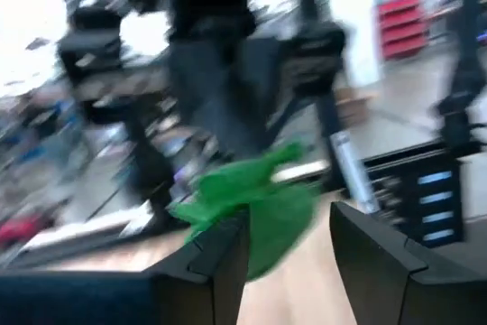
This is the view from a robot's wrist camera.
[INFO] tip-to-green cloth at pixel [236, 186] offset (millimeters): left 22, then up 7, then forward 12
